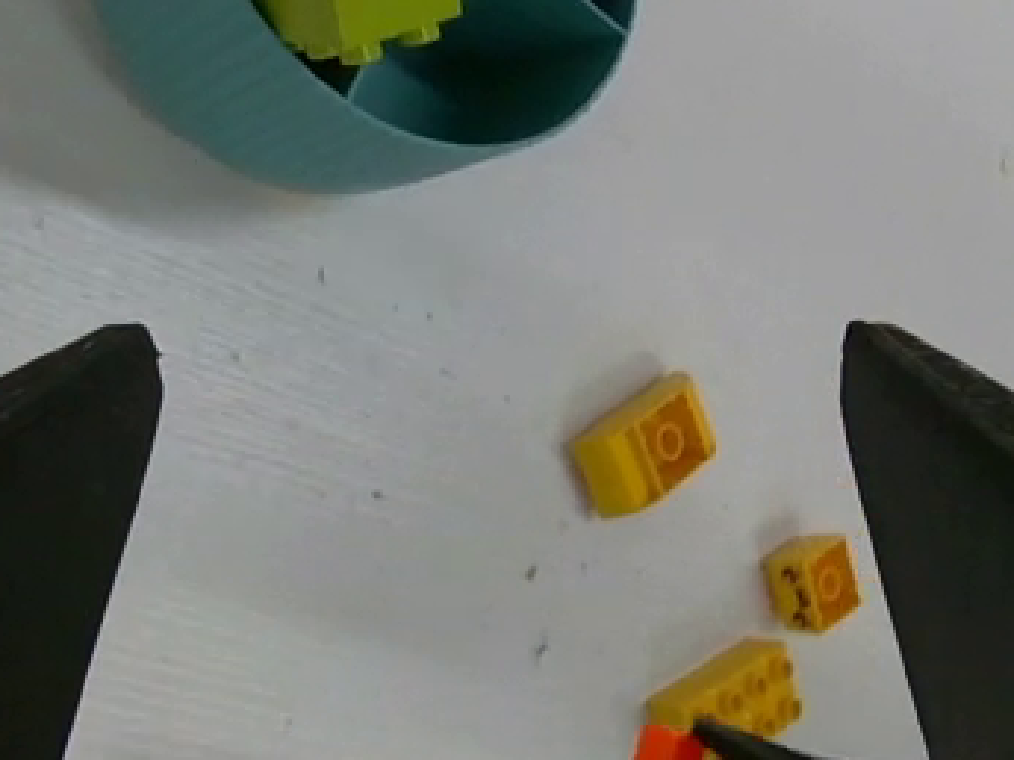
### In pixel coordinates with the origin at the top-left and y increasing downward, which has the larger y value: the yellow brick at pixel (812, 572) or the orange-yellow lego at pixel (655, 440)?
the yellow brick

### If this photo were flipped top-to-bottom, would the yellow brick at pixel (812, 572) appear to the left or right of the orange-yellow lego at pixel (655, 440)?
right

### If a grasp were aimed at the exact centre of this view, on which side of the yellow brick at pixel (812, 572) would the gripper close, left or right?
left

